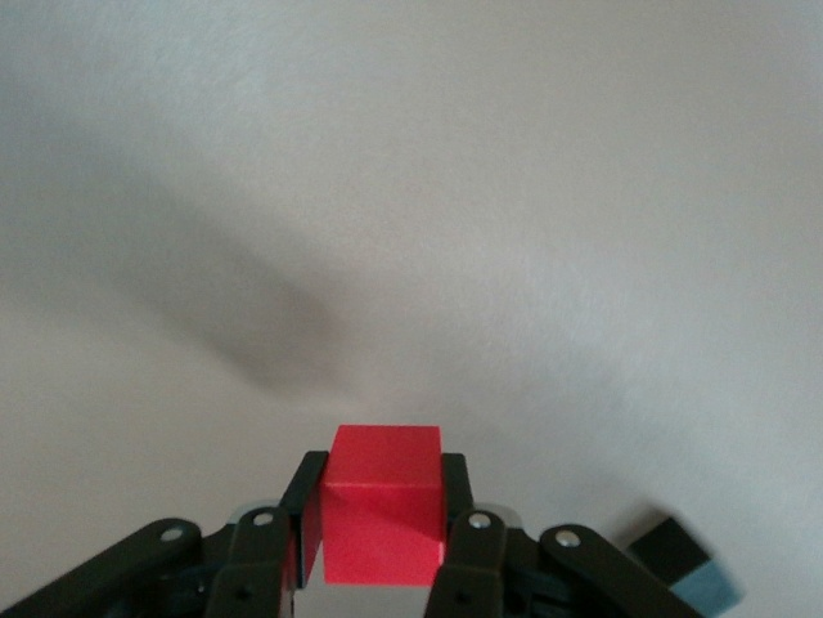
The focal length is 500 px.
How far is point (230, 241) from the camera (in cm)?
22.1
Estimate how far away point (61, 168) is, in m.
0.21
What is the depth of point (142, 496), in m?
0.24
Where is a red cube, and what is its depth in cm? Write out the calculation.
Pixel: (383, 504)
Edges: (383, 426), (383, 585)
Size in the image = 585 - 426 = 159 px
True size ≈ 4.7 cm
Depth = focal length · true size / size in the image = 500 · 4.7 / 159 = 14.8 cm
